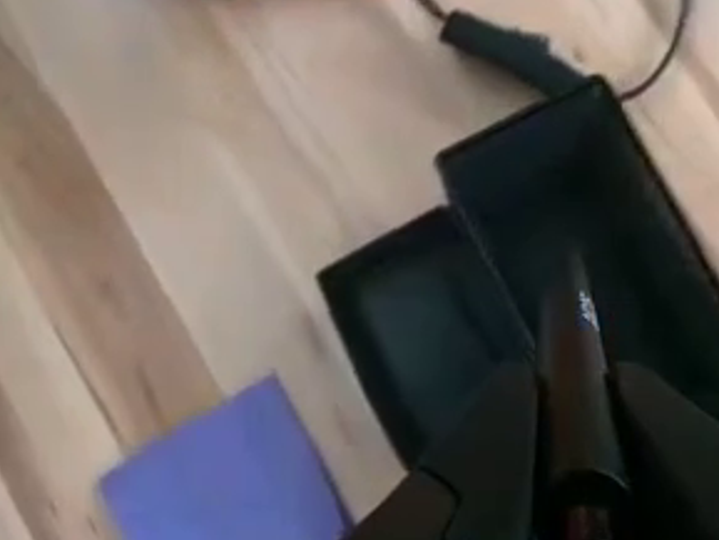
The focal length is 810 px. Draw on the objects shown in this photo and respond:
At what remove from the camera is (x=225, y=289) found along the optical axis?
325mm

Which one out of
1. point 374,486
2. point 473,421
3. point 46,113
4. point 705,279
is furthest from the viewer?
point 46,113

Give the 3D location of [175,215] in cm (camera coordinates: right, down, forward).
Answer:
(-7.0, -2.2, 33.2)

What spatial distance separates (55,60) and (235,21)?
74 millimetres

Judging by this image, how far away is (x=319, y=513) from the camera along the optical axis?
30.8 cm

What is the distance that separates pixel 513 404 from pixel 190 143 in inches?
10.52

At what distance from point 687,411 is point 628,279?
0.410 feet

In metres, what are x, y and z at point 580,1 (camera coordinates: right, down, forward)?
(0.089, -0.108, 0.314)

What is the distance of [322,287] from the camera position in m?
0.312

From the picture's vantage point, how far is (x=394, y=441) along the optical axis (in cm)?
30.1

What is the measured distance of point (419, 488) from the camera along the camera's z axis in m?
0.071

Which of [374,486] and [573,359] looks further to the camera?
[374,486]

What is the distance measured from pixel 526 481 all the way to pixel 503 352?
0.753 feet

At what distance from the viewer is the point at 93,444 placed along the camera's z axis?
325mm

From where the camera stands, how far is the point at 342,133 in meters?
0.325

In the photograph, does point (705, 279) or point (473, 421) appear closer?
point (473, 421)

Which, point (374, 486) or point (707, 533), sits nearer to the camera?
point (707, 533)

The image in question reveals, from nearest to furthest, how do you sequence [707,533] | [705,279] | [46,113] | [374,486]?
1. [707,533]
2. [705,279]
3. [374,486]
4. [46,113]

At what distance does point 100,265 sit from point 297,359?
0.086 meters

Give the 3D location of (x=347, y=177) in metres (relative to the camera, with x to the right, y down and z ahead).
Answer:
(-0.003, -0.036, 0.323)

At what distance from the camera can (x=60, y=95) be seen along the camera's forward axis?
34.6cm

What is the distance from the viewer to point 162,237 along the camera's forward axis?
1.088ft

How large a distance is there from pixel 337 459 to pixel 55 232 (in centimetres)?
14.2
